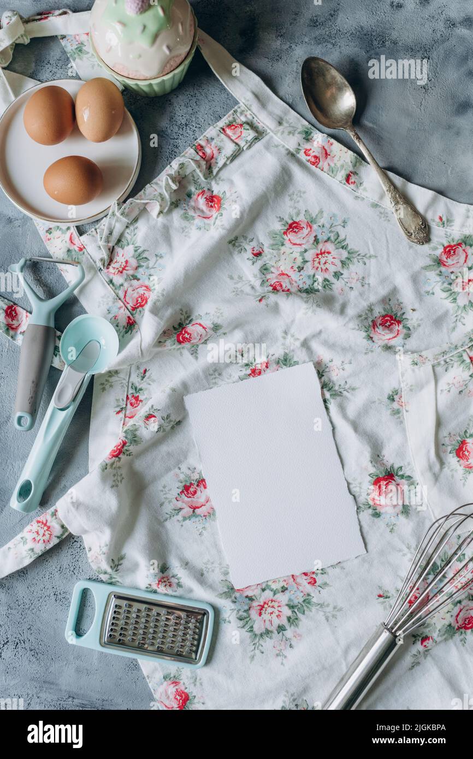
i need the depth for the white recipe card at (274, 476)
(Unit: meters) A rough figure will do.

0.79 m.

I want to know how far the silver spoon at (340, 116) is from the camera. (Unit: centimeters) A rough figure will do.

80 cm.

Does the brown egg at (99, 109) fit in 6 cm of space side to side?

Yes.

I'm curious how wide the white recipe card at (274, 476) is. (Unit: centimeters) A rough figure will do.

12 cm.

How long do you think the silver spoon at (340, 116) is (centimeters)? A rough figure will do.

20 cm.

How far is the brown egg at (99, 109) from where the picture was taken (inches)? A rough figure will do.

30 in.

